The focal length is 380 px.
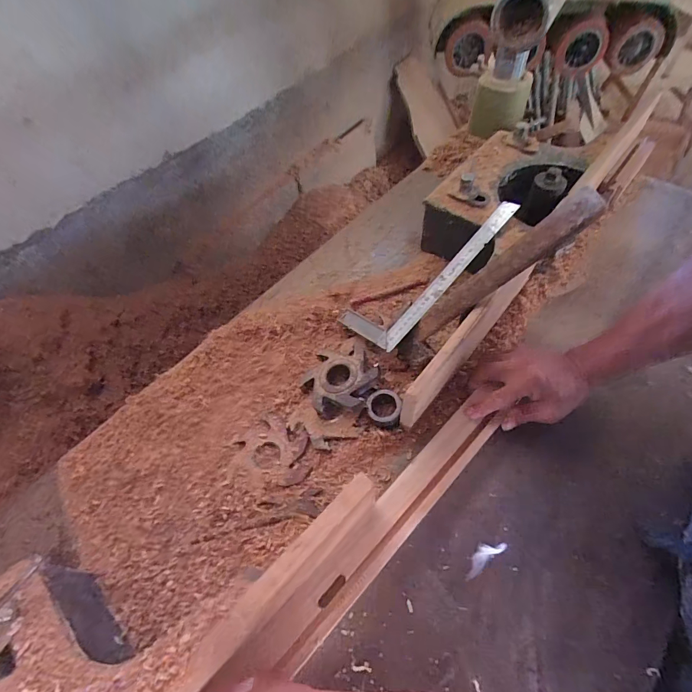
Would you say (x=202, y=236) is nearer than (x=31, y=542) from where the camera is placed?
No

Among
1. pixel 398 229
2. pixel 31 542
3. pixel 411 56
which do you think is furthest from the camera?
pixel 411 56

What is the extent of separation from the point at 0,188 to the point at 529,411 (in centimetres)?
107.3

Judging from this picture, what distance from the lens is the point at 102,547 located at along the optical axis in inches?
18.38

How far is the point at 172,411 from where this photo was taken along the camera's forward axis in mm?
553

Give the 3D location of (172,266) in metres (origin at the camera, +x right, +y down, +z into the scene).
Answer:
(-0.518, -0.238, 1.141)

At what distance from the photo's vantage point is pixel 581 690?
0.376 meters

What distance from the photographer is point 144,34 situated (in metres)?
0.856

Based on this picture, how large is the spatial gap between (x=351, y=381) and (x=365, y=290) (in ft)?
0.646

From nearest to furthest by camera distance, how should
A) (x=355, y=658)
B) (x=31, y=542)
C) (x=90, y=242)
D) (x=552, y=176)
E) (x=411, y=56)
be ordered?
1. (x=355, y=658)
2. (x=31, y=542)
3. (x=552, y=176)
4. (x=90, y=242)
5. (x=411, y=56)

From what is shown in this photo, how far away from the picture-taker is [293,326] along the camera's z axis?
2.017ft

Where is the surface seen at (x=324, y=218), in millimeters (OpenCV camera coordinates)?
(-77, -457, 1365)

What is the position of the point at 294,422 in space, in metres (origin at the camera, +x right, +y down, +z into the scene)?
(-0.073, 0.107, 0.536)

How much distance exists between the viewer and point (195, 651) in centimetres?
31.0

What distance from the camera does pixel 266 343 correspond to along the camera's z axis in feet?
1.991

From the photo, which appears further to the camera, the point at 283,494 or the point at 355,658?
the point at 283,494

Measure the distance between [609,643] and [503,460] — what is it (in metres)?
0.201

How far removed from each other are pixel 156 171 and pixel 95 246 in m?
0.242

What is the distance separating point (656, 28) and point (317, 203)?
37.89 inches

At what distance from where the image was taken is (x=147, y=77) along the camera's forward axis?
872 millimetres

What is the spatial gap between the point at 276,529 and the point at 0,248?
87.0cm

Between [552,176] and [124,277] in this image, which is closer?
[552,176]

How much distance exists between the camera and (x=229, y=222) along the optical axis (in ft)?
4.014
